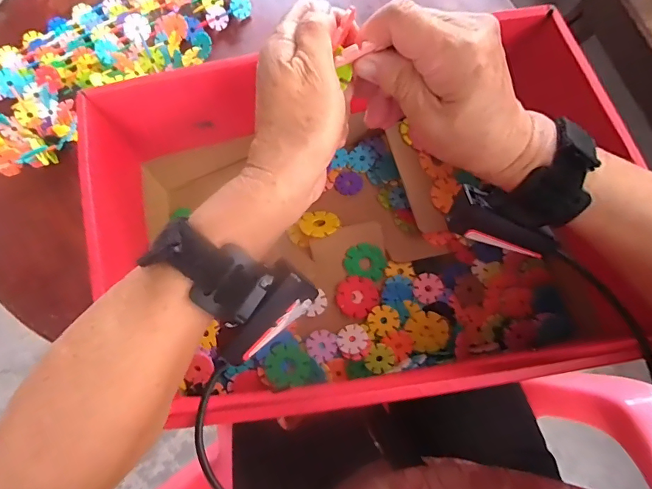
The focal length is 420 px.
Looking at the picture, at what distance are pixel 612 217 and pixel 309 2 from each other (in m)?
0.212

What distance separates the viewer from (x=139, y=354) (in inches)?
7.61

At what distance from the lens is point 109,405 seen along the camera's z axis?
18.2 centimetres

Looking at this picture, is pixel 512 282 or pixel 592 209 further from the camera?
pixel 512 282

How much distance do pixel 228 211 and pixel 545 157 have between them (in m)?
0.179

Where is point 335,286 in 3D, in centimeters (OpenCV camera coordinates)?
(0.9, 4.4, 44.0)

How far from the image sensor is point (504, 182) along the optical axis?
255mm

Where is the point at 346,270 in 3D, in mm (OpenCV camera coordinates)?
(21, 28, 446)

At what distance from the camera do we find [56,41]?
557 mm

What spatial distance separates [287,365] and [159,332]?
22.6 centimetres

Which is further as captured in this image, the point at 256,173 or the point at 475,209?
the point at 475,209

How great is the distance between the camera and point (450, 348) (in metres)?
0.423

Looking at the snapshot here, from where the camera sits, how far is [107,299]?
0.664ft

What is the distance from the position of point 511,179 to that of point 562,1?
4.776ft

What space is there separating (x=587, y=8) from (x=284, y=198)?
105.4 centimetres

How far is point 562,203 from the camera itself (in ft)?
0.817

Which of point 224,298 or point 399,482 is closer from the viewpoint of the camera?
point 224,298

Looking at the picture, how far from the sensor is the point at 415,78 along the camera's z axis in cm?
22.7

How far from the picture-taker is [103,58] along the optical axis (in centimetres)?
49.8

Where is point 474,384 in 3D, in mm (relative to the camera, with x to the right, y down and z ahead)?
(93, 89, 271)

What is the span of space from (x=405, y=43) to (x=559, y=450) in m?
0.947

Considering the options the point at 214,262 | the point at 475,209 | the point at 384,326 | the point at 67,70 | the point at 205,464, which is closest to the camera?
the point at 214,262

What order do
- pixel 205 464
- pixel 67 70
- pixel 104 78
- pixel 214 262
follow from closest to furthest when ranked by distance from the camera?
pixel 214 262
pixel 205 464
pixel 104 78
pixel 67 70
